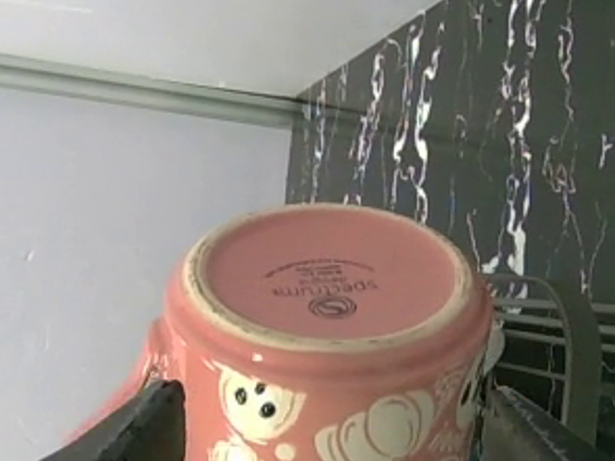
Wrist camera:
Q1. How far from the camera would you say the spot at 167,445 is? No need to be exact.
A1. Approximately 133 millimetres.

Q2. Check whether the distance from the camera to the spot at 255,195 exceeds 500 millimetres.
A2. Yes.

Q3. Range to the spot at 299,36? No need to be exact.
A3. Approximately 722 millimetres.

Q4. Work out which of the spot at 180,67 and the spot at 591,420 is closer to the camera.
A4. The spot at 591,420.

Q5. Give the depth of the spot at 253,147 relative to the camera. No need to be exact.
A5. Approximately 967 millimetres.

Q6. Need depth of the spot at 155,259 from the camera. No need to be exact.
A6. Approximately 935 millimetres.

